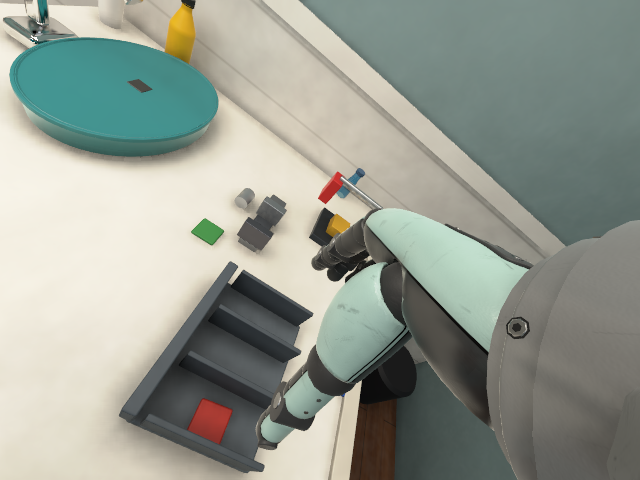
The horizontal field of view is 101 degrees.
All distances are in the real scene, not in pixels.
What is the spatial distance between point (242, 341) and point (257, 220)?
0.308 meters

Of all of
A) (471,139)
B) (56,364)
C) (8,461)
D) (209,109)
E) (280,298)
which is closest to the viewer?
(8,461)

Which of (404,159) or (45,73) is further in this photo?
(404,159)

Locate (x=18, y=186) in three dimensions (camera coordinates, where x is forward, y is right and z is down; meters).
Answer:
(0.449, -0.518, -0.092)

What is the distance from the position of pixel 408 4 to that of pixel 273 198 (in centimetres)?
62.4

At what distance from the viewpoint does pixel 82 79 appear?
56.8 cm

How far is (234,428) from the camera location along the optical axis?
0.419m

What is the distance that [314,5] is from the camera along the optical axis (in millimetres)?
736

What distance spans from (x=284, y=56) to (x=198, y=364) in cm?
89.1

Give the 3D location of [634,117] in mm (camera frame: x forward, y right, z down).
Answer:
(716, 861, -336)

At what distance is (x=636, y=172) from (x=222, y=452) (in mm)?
1273

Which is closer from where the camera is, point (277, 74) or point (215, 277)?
point (215, 277)

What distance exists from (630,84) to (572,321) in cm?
108.3

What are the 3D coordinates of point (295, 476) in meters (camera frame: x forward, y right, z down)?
(0.442, -0.041, 0.400)

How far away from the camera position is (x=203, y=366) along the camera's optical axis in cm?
39.3

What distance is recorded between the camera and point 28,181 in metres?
0.462

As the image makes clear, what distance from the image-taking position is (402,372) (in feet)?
4.863

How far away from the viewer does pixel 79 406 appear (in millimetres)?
351

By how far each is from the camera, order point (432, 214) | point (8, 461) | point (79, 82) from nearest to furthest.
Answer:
point (8, 461) → point (79, 82) → point (432, 214)

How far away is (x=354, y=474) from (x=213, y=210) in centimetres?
152.8

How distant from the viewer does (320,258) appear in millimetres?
198

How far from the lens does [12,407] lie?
0.320 m

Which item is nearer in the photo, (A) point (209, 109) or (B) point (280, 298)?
(B) point (280, 298)
